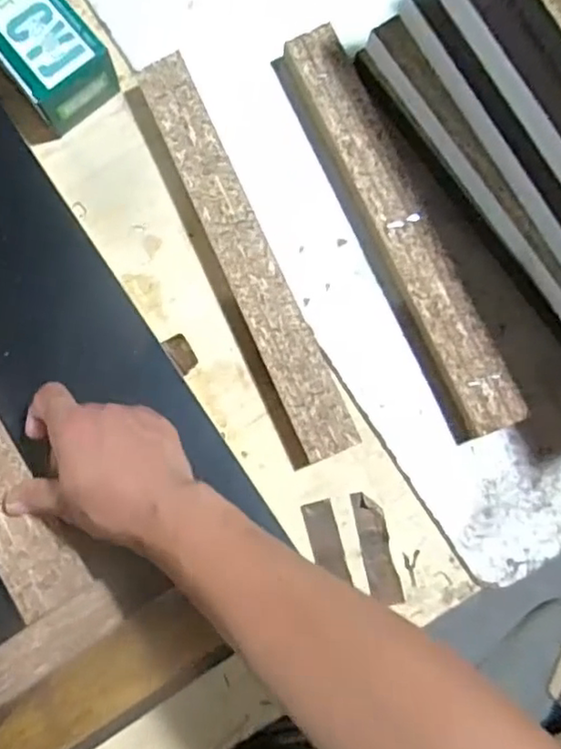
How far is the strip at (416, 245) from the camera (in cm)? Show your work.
Edges: (308, 34), (501, 427)
Real span ≈ 30.5 cm
Span in the image = √((501 - 308)² + (427 - 34)²) = 438 px
Focal length ≈ 620 px
Distance from the camera = focal length × real span / span in the image = 620 × 30.5 / 438 = 43.2 cm
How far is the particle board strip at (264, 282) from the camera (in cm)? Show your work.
Edges: (154, 62), (334, 452)
Real span ≈ 30.5 cm
Span in the image = √((334 - 154)² + (452 - 62)²) = 430 px
Distance from the camera = focal length × real span / span in the image = 620 × 30.5 / 430 = 44.0 cm
